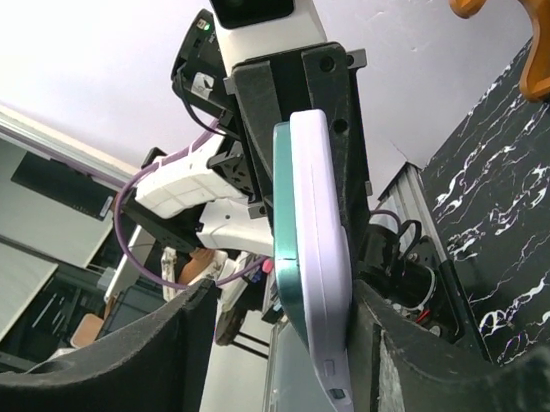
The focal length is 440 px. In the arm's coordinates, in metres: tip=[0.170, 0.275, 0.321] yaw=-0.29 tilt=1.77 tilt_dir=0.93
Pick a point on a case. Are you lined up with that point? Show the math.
Case: pixel (321, 220)
Where the gripper would land if lowered straight down: right of the picture
Gap right in the picture ≈ 0.034 m, ignoring height (the point only appears left of the landing spot because of the viewpoint)
Gap up in the picture ≈ -0.012 m
Picture right, in the arm's axes = (cos(yaw), sin(yaw)) = (cos(-0.29), sin(-0.29)) = (0.958, -0.286)
Picture up, in the arm's axes = (-sin(yaw), cos(yaw)) = (0.286, 0.958)
Move = gap right × picture right + gap up × picture up = 0.034 × (0.958, -0.286) + (-0.012) × (0.286, 0.958) = (0.029, -0.021) m
New position = tip + move = (0.170, 0.275) + (0.029, -0.021) = (0.199, 0.254) m
Distance to move = √(0.029² + (-0.021)²) = 0.036 m
Lined up (within 0.02 m)? 0.036 ≥ 0.02, so no
